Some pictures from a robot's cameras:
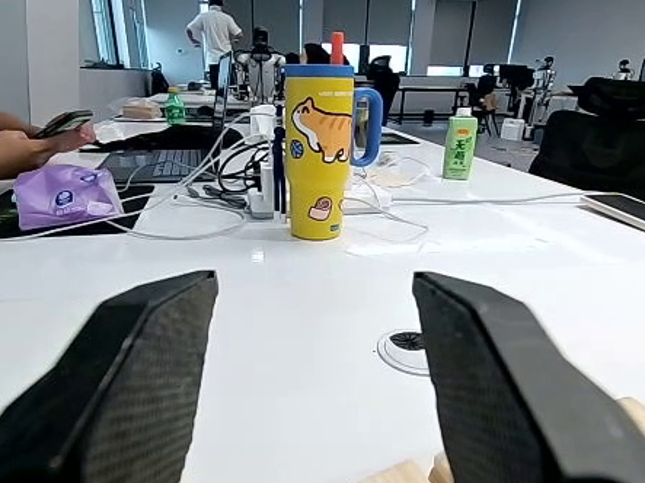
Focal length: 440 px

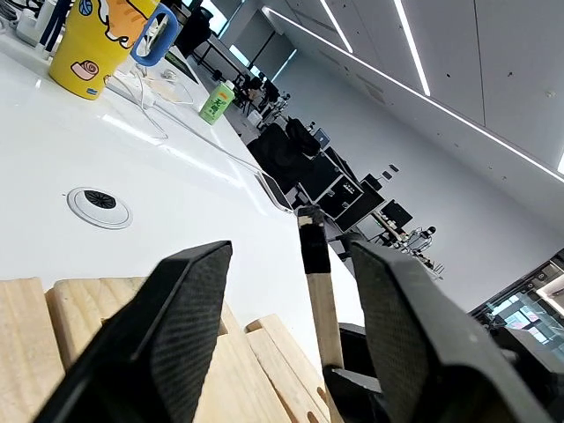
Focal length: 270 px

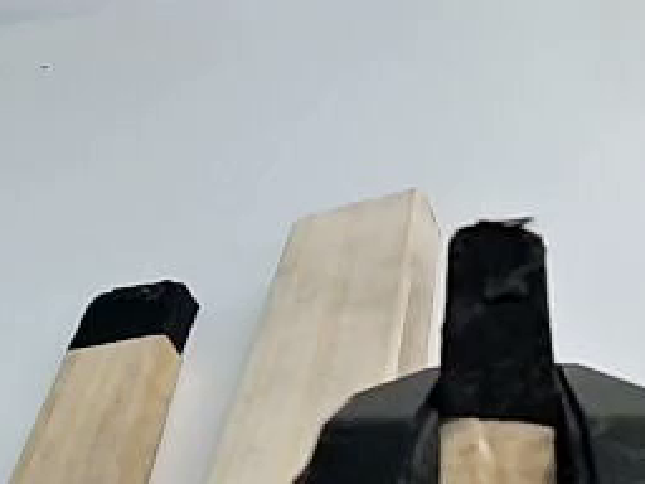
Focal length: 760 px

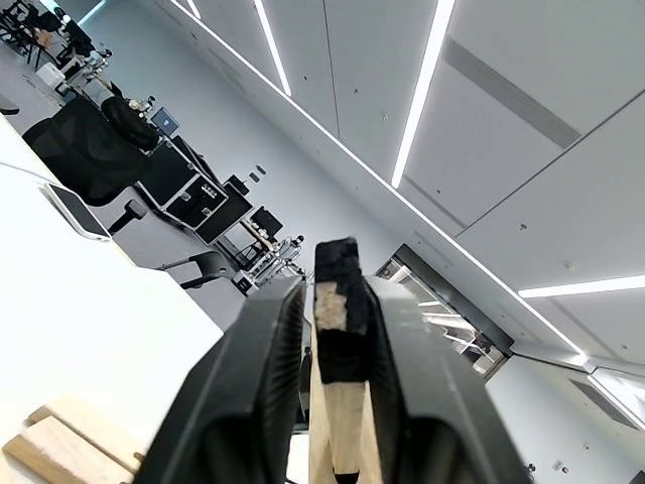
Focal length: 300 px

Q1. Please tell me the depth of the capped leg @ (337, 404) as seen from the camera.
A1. Somewhere near 8.2 cm.

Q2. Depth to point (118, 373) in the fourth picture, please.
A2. I'd say 40.6 cm.

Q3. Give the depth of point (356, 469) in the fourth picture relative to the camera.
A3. About 9.1 cm.

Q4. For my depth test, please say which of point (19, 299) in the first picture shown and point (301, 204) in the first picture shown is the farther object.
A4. That would be point (301, 204) in the first picture shown.

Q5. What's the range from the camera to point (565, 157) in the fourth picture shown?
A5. I'd say 199.2 cm.

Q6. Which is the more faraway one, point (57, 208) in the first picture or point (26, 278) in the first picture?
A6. point (57, 208) in the first picture

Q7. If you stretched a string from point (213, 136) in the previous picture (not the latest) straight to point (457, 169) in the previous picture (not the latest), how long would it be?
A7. My estimate is 9.8 cm.

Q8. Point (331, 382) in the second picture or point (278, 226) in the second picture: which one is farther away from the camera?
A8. Point (278, 226) in the second picture is farther.

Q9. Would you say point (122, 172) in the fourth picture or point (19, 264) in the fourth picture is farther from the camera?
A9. That's point (122, 172) in the fourth picture.

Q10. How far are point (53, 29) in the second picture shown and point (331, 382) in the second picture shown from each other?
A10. I'd say 56.9 cm.

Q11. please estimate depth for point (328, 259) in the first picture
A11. Roughly 50.6 cm.

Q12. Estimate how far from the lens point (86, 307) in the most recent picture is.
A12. It's about 46.3 cm away.

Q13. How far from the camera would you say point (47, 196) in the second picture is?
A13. 24.0 cm, roughly.

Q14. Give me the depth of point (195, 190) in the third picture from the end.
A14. I'd estimate 45.7 cm.

